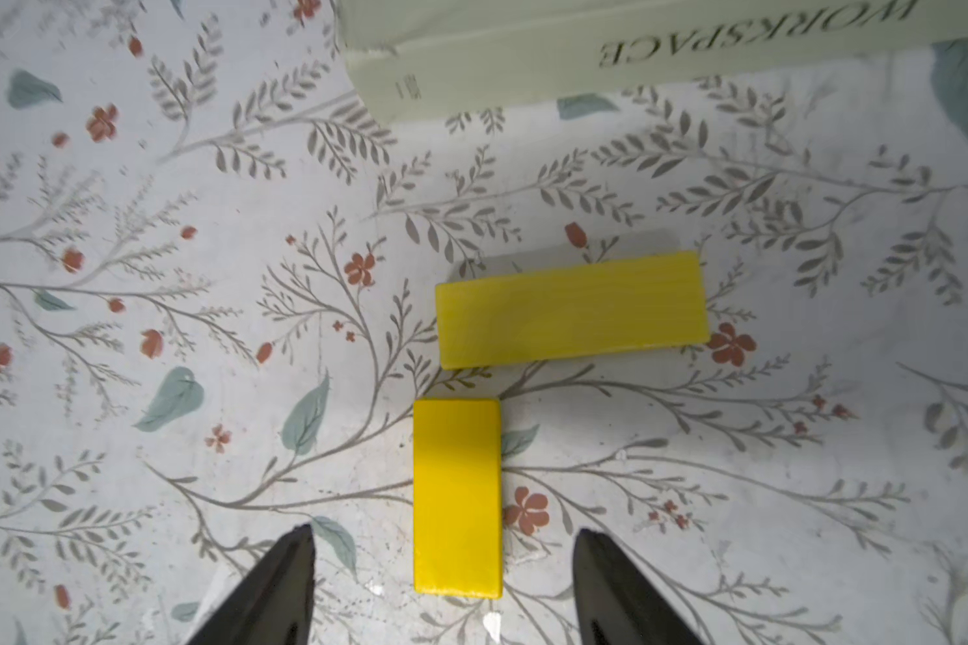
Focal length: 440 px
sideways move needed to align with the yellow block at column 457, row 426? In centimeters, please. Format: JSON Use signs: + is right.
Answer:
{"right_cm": 0.2}
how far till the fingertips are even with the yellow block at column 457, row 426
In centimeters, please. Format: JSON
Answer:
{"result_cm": 5.5}
